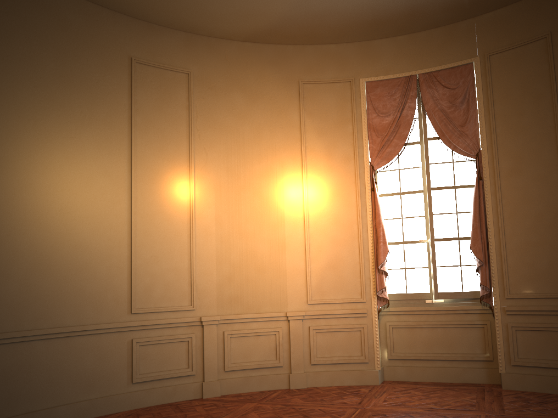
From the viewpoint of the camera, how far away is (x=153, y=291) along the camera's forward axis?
17.4 feet

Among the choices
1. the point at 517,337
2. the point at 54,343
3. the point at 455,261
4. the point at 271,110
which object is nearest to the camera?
the point at 54,343

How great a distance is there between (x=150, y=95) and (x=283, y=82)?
1.66m

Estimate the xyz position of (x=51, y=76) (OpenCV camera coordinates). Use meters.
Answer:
(-2.21, -1.29, 4.93)

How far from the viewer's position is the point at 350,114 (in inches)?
242

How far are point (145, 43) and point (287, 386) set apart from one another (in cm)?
427

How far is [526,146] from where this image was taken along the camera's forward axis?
205 inches

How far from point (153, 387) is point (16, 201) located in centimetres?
230

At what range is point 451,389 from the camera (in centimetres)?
518

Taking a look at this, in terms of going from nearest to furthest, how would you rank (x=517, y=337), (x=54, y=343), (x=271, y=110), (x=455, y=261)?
(x=54, y=343) < (x=517, y=337) < (x=455, y=261) < (x=271, y=110)

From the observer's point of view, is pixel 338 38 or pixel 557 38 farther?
pixel 338 38

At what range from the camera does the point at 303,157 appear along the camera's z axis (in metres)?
6.08

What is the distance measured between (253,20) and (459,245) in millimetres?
3564

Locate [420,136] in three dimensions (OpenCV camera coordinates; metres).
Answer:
(1.77, -0.91, 6.06)

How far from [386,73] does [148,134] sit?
299cm

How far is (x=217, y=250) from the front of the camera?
18.7ft

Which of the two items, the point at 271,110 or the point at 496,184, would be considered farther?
the point at 271,110

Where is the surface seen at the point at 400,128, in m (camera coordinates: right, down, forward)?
(1.49, -0.98, 5.94)

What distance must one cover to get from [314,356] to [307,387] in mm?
362

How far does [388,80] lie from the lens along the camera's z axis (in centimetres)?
612

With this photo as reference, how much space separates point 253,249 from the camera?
5831 millimetres

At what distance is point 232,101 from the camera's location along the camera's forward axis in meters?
6.07

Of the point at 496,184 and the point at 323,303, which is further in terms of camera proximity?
the point at 323,303
